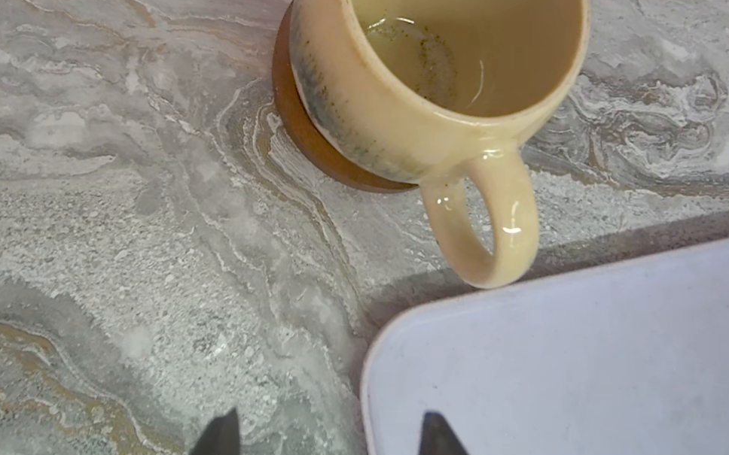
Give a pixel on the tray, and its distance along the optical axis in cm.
[709, 413], 27 cm
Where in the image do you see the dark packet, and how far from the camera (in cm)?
I can't tell, because I don't see any dark packet.
